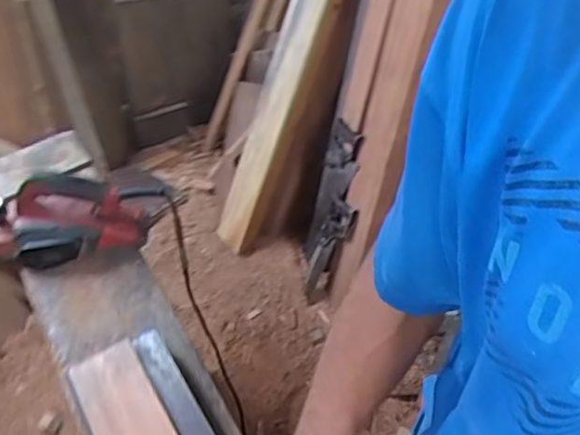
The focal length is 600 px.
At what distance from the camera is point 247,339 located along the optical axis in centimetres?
154.0

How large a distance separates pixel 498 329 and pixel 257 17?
6.057 ft

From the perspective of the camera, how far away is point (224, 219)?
1.726 metres

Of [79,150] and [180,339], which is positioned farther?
[79,150]

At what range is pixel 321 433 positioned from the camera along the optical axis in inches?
18.95

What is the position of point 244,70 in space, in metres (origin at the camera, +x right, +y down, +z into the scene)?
(-0.152, -0.496, 2.022)

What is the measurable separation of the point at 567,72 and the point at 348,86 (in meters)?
1.177

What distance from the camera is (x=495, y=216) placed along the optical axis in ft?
0.895

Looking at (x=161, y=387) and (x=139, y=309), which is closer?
(x=161, y=387)

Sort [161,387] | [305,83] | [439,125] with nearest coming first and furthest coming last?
[439,125]
[161,387]
[305,83]

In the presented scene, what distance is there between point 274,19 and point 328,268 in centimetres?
87.0

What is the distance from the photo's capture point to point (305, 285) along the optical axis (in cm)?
159.3

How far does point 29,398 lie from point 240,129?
120.2cm

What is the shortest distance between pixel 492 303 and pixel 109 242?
791 mm

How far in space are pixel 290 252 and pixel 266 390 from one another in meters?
0.383

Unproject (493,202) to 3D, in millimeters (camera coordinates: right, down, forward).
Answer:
(94, -7, 270)

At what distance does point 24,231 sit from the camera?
3.200 ft

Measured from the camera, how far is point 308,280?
1.554m

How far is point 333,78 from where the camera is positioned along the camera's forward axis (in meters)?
1.587

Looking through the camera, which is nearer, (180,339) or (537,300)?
(537,300)

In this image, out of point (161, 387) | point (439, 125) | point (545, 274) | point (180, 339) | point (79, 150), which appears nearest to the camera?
point (545, 274)

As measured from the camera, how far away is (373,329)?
1.527 feet

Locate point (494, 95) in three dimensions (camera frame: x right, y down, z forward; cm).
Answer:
(8.5, -5.1, 24.2)
